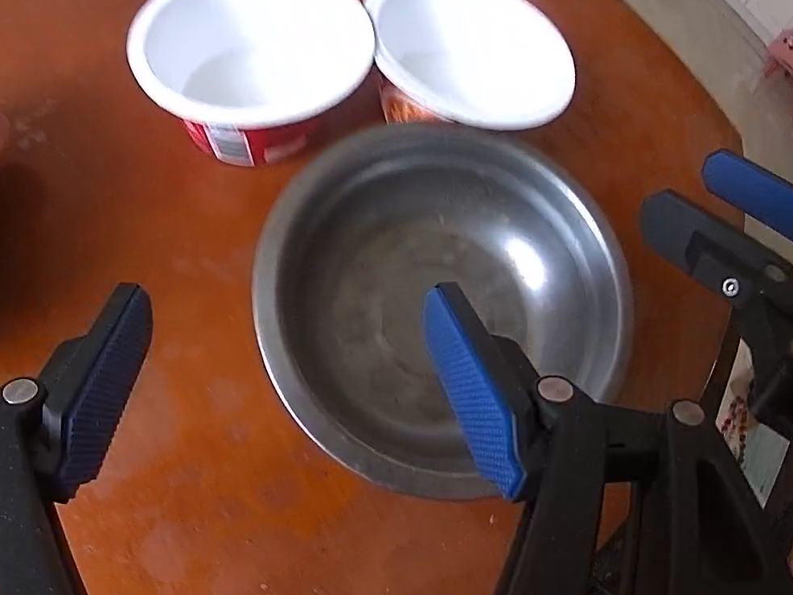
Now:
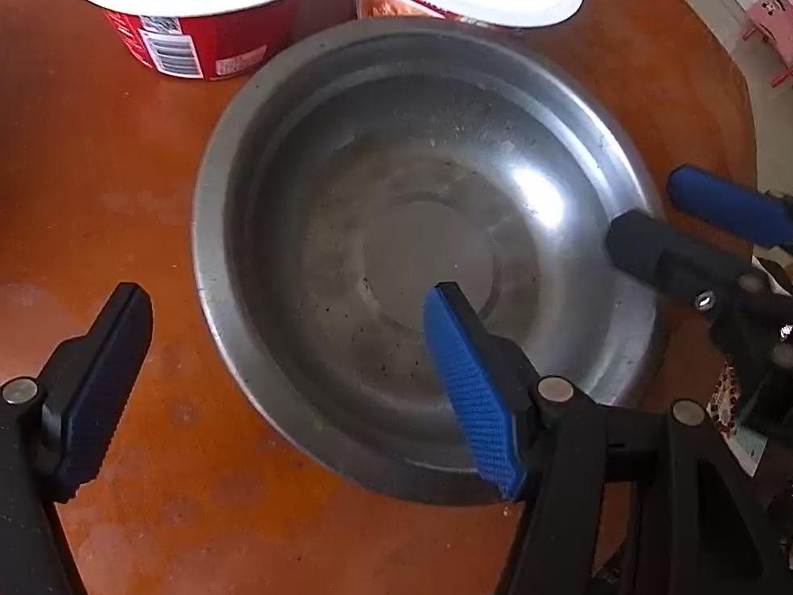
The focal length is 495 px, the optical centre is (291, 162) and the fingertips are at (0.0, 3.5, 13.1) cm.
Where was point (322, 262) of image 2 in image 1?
[348, 315]
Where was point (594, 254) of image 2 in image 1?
[570, 313]
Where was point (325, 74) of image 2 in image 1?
[355, 166]
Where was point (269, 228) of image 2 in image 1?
[308, 289]
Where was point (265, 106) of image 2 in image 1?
[308, 201]
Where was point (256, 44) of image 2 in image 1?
[298, 135]
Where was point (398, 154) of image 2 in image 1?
[412, 230]
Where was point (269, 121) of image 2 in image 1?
[311, 205]
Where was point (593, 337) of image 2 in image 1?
[571, 371]
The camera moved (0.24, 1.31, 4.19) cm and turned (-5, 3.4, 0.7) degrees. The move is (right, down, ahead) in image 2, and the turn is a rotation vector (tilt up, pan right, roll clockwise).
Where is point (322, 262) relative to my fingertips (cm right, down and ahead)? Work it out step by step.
Same point in image 1: (348, 315)
Lens distortion: small
With the camera's turn undone = (348, 315) rotated by (5, -3.4, -0.7) degrees = (319, 268)
Disparity in y = 268 - 262 = 6 px, too small to triangulate
Estimated depth: about 15.2 cm
Right of the camera = (x - centre x) * depth / focal length = (322 - 291) * 15.2 / 495 = 1.0 cm
Down from the camera = (y - centre y) * depth / focal length = (262 - 162) * 15.2 / 495 = 3.1 cm
Offset = (right, down, depth) - fingertips = (1.0, 3.1, 15.2) - (0.0, 3.5, 13.1) = (1.0, -0.4, 2.1) cm
Between the fingers? no
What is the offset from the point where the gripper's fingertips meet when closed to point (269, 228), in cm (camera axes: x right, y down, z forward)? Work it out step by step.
Same point in image 1: (308, 289)
Lens distortion: too large to triangulate
Estimated depth: about 14.0 cm
Right of the camera = (x - centre x) * depth / focal length = (269 - 291) * 14.0 / 495 = -0.6 cm
Down from the camera = (y - centre y) * depth / focal length = (228 - 162) * 14.0 / 495 = 1.9 cm
Offset = (right, down, depth) - fingertips = (-0.6, 1.9, 14.0) - (0.0, 3.5, 13.1) = (-0.6, -1.6, 0.9) cm
Between the fingers? maybe
